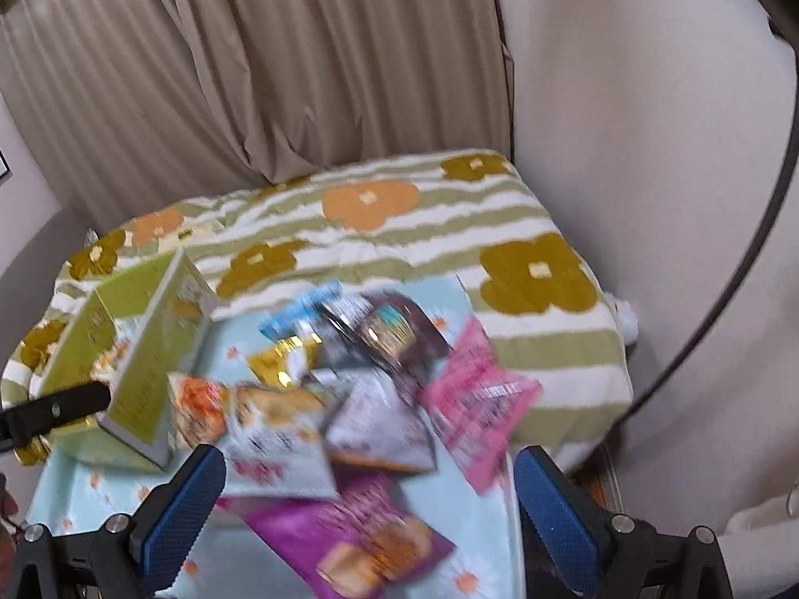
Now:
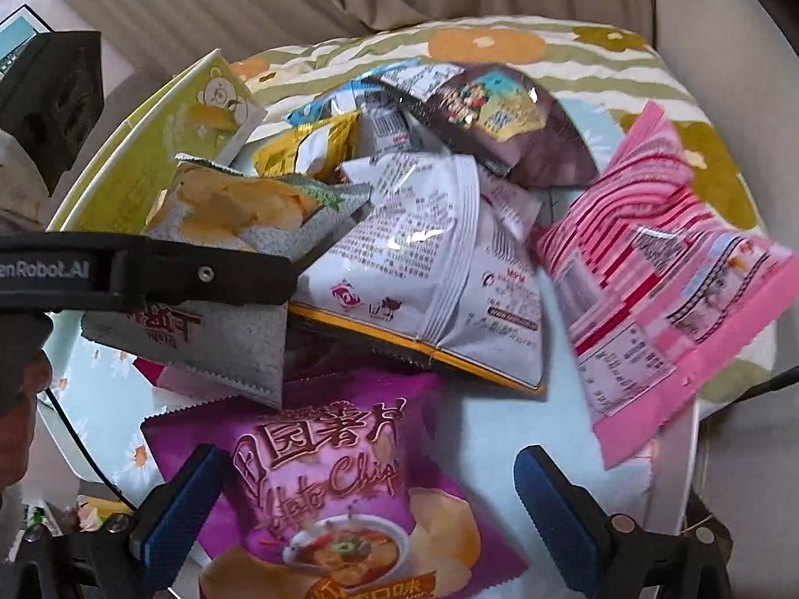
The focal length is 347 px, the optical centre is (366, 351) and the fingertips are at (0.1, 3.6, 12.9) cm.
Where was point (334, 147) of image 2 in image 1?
[310, 363]
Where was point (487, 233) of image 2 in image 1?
[400, 407]
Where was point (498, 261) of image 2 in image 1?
[406, 419]
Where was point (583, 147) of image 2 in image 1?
[438, 336]
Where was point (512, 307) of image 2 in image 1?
[416, 436]
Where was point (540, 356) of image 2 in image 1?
[431, 454]
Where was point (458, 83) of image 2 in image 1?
[369, 316]
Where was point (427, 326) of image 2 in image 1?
[383, 453]
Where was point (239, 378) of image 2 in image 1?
[309, 489]
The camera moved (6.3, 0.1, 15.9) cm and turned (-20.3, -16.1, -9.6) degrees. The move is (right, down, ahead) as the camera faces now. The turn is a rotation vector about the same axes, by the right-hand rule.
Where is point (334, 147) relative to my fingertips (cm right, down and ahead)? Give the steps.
In image 1: (310, 363)
Lens distortion: too large to triangulate
Depth by eye ≈ 15.9 cm
Right of the camera ≈ -1.7 cm
Down from the camera ≈ -10.8 cm
From the fingertips = (right, down, depth) - fingertips = (-1.7, -10.8, 15.9) - (0.1, 3.6, 12.9) = (-1.8, -14.4, 3.0) cm
Is that point where the fingertips would close? no
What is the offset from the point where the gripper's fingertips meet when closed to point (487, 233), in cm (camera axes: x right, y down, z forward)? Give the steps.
In image 1: (400, 407)
Lens distortion: too large to triangulate
Depth by eye ≈ 11.2 cm
Right of the camera ≈ 4.3 cm
Down from the camera ≈ -4.2 cm
From the fingertips = (right, down, depth) - fingertips = (4.3, -4.2, 11.2) - (0.1, 3.6, 12.9) = (4.2, -7.8, -1.7) cm
Is that point where the fingertips would close? no
